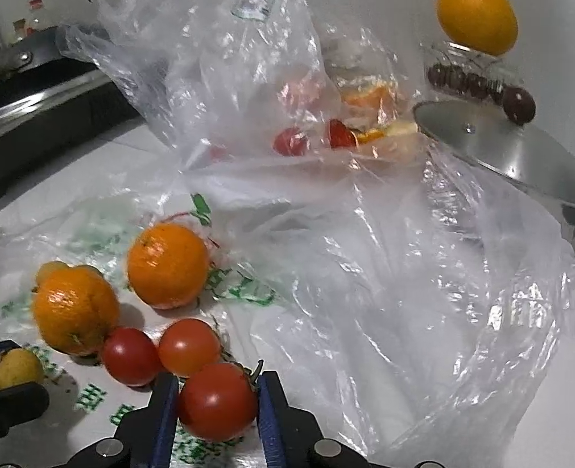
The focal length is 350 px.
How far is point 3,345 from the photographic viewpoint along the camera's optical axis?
117 millimetres

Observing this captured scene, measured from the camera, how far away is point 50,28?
0.425 m

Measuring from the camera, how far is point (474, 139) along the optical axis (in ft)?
0.715

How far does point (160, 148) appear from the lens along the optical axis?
0.363 m

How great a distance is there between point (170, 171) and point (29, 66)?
410 mm

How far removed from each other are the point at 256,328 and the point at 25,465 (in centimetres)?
13.8

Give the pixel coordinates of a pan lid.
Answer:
(505, 150)

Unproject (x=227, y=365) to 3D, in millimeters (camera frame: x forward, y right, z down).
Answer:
(112, -20, 45)

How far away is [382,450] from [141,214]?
19.3 centimetres

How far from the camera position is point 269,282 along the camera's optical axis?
18.3 centimetres

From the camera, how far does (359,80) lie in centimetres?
33.7

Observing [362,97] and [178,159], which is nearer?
[178,159]

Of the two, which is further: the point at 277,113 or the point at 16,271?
the point at 277,113

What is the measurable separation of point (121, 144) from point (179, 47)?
0.551ft

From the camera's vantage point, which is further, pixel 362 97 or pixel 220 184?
pixel 362 97

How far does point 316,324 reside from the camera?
16.3 centimetres

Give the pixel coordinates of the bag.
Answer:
[364,316]

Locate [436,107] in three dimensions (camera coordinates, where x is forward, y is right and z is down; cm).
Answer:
(27.2, 13.2, -11.1)

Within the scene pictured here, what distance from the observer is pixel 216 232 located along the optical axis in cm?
19.1
